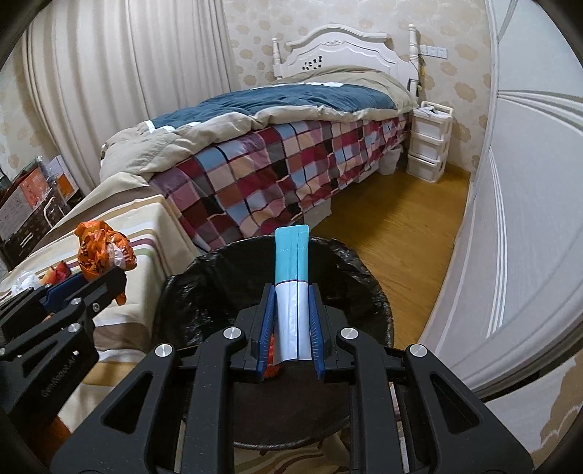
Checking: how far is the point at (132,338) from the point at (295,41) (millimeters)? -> ~2643 mm.
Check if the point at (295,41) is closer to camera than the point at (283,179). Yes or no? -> No.
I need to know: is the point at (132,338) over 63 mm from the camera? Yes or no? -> Yes.
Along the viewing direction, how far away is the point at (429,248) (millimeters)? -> ~1003 mm.
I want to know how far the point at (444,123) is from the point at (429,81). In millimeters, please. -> ~476 mm.
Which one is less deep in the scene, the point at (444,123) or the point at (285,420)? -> The point at (285,420).
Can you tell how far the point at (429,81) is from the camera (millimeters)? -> ~1241 mm.
